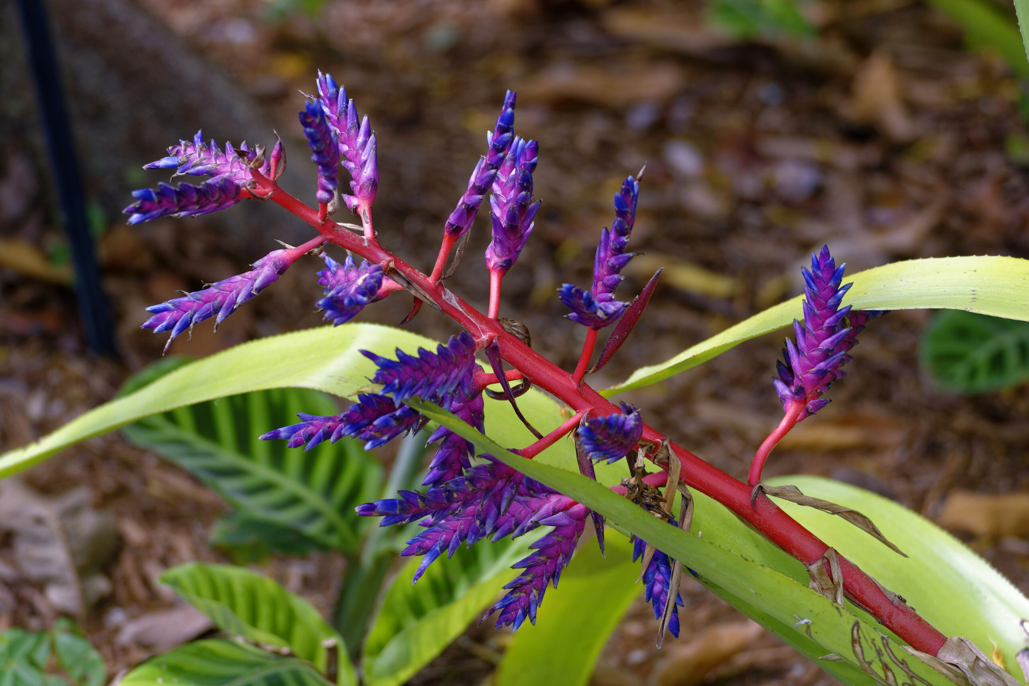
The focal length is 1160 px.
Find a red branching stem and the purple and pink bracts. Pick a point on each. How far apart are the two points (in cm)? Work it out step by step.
Red branching stem: at (599, 405), depth ≈ 56.7 cm
Purple and pink bracts: at (606, 267), depth ≈ 54.9 cm
Gap in the image plane ≈ 6.7 cm
Depth gap = 56.7 − 54.9 = 1.8 cm
Distance = √(gap in the image plane² + depth gap²) = √(6.7² + 1.8²) = 6.9 cm
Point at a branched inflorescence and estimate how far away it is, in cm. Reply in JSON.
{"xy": [459, 375], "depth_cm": 51.8}
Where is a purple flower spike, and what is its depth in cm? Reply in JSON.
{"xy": [819, 336], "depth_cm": 56.8}
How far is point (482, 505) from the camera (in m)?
0.536
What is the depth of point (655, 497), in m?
0.558
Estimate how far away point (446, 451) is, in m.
0.543
